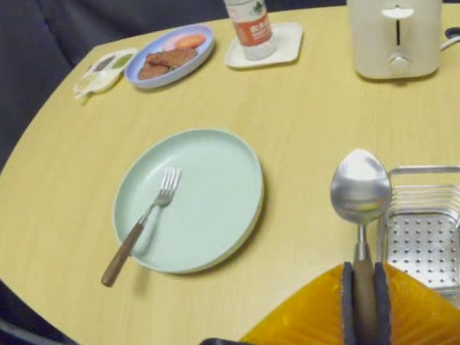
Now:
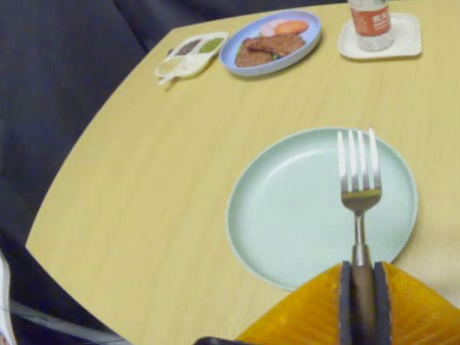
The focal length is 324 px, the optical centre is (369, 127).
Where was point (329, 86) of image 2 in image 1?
[213, 94]
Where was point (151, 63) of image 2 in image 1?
[72, 80]
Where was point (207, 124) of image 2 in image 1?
[112, 134]
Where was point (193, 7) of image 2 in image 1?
[114, 24]
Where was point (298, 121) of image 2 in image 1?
[181, 127]
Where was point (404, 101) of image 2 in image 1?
[272, 104]
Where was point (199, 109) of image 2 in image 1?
[107, 121]
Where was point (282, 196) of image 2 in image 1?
[161, 193]
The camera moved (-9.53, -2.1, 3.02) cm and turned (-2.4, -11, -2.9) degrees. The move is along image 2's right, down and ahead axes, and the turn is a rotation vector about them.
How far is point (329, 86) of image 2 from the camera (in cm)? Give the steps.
Match in image 1: (213, 94)
Lens distortion: too large to triangulate
Depth ~ 48.4 cm
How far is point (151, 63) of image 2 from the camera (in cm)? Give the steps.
Match in image 1: (72, 80)
Lens distortion: too large to triangulate
Depth ~ 68.3 cm
